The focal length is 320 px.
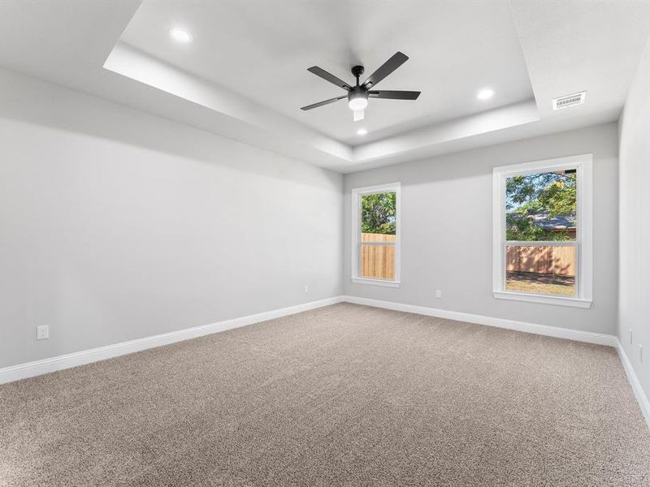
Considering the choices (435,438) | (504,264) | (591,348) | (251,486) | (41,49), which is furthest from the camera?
(504,264)

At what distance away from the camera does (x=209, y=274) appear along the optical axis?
3.87 metres

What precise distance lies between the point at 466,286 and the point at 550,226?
4.10 feet

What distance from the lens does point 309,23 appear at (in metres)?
2.41

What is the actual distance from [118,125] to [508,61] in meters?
3.68

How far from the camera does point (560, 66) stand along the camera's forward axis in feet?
8.34

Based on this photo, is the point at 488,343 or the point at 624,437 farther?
the point at 488,343

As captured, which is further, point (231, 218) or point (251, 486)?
point (231, 218)

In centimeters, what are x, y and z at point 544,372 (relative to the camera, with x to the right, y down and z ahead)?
(189, 112, 286)

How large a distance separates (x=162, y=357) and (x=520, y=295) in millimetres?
4251

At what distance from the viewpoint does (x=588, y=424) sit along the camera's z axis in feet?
6.74

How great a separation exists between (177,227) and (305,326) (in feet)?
6.59

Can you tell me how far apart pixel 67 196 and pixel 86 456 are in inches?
84.9

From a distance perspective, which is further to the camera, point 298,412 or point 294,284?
point 294,284

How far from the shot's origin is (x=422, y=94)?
11.7 feet

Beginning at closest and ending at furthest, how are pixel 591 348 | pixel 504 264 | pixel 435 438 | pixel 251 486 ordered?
pixel 251 486, pixel 435 438, pixel 591 348, pixel 504 264

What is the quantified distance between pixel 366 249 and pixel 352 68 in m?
3.46

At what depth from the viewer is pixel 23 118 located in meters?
2.54

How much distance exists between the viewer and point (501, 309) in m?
4.37

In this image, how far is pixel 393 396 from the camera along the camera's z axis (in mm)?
2355

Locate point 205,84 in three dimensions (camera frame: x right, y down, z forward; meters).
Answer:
(-1.21, -1.60, 3.20)

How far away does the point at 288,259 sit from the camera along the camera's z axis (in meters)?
4.93

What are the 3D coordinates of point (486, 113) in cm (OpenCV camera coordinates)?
(194, -157, 398)
